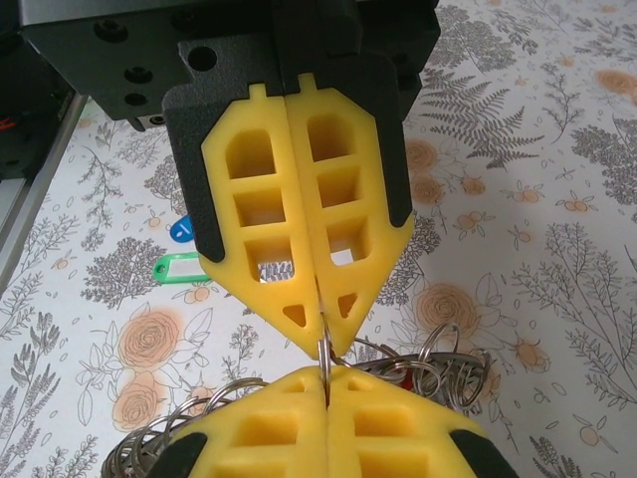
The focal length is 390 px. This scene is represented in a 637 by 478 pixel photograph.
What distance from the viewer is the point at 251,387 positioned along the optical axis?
230 mm

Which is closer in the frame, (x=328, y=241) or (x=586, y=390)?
(x=328, y=241)

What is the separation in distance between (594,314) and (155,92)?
278 millimetres

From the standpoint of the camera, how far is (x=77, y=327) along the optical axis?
25.9 cm

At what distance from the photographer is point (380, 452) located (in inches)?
2.28

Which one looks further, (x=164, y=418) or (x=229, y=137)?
(x=164, y=418)

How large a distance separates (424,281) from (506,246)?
0.226ft

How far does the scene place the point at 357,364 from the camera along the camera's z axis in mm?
231

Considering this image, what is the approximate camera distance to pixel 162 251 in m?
0.292

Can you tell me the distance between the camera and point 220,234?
3.38 inches

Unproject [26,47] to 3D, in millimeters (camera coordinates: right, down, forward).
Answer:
(-272, -176, 355)

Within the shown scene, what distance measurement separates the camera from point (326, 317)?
9.1cm

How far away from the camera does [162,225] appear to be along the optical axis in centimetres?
30.6

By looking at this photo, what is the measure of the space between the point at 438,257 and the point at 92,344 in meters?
0.241

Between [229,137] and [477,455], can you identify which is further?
[229,137]

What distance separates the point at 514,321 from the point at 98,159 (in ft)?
1.206

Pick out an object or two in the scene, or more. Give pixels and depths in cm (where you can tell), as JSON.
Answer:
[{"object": "keyring", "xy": [323, 349]}, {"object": "green key", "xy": [179, 267], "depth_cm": 28.0}, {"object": "blue key", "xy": [183, 229]}]

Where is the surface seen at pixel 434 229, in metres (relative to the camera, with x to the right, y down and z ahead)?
(0.085, -0.007, 0.292)
